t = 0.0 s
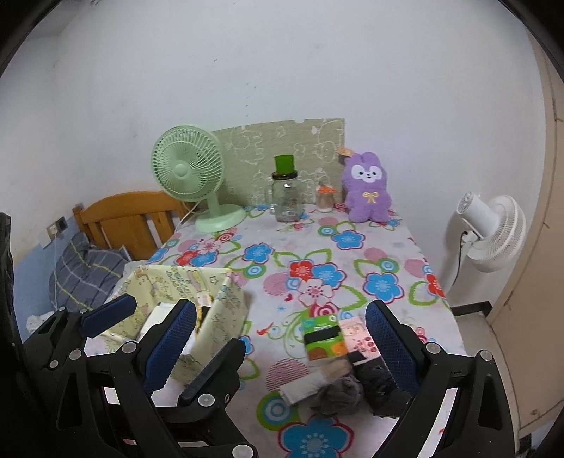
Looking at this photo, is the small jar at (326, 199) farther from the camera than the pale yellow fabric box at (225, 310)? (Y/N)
Y.
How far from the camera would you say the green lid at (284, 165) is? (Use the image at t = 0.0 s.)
55.3 centimeters.
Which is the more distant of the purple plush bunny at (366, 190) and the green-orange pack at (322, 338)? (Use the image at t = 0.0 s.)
The purple plush bunny.
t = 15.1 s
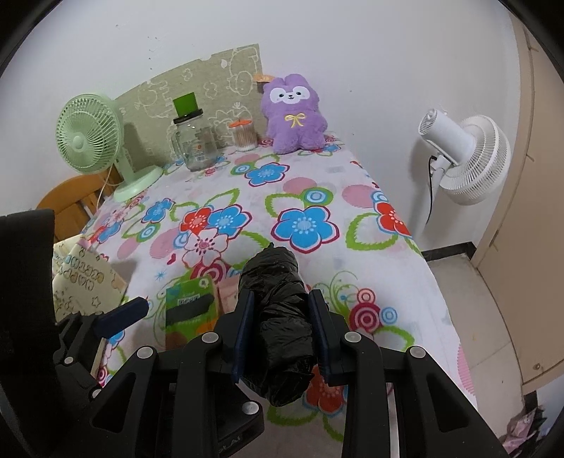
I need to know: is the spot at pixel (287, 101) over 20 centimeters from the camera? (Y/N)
Y.
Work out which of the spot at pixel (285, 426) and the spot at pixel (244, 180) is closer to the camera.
The spot at pixel (285, 426).
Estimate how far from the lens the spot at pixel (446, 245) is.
92.7 centimeters.
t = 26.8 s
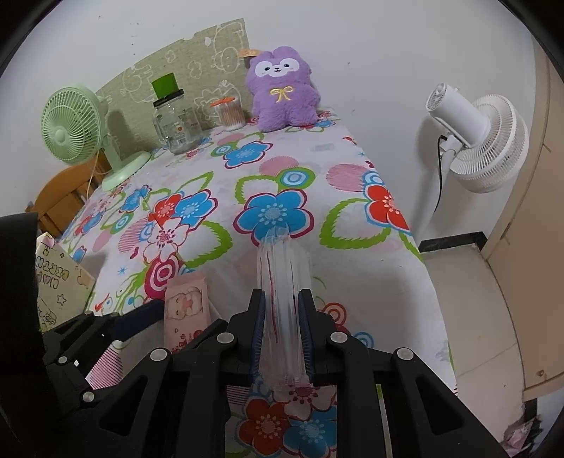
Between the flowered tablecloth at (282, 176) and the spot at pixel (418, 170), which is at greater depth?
The spot at pixel (418, 170).
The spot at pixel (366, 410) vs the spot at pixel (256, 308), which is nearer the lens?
The spot at pixel (366, 410).
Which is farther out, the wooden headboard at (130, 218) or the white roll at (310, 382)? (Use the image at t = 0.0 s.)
The wooden headboard.
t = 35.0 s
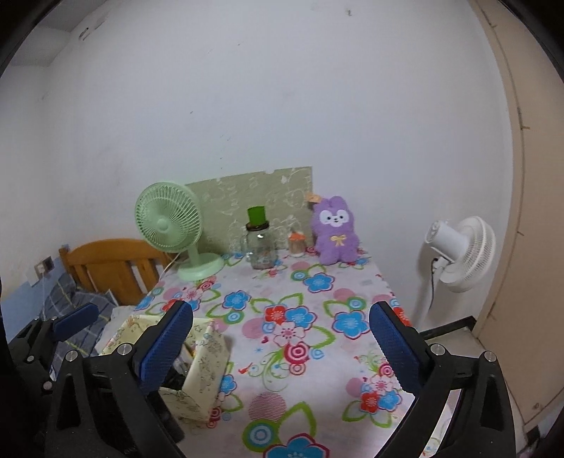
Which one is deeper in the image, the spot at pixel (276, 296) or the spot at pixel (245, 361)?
The spot at pixel (276, 296).
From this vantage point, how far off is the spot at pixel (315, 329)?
41.2 centimeters.
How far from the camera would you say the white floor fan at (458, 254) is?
56.0 centimeters.
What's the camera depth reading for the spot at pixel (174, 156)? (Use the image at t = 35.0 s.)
68.1 centimeters.
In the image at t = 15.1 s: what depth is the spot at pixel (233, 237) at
27.1 centimeters.
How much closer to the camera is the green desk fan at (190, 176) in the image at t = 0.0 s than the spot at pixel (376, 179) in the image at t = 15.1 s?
16.4 centimeters.
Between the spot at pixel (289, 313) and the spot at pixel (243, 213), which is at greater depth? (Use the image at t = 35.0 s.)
The spot at pixel (243, 213).
